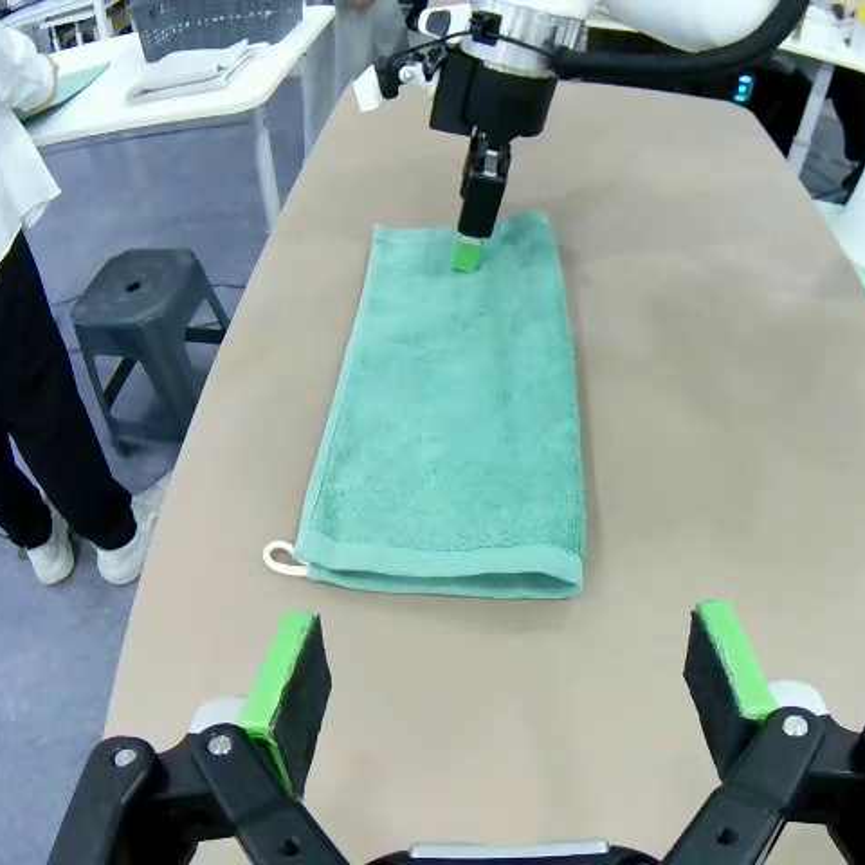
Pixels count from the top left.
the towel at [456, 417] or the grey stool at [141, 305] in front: The towel
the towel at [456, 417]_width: 17.1 centimetres
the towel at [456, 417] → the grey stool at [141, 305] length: 108.4 centimetres
